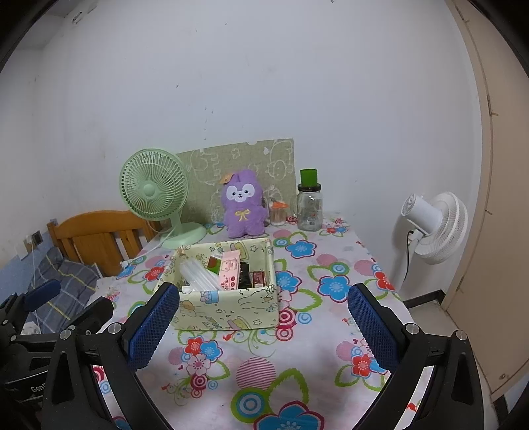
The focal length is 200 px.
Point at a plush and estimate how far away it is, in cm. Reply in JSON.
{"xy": [245, 215], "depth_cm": 61.9}
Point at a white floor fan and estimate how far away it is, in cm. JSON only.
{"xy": [432, 242], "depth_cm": 54.0}
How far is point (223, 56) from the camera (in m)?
0.516
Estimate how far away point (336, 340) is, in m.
0.275
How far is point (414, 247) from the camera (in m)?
0.622
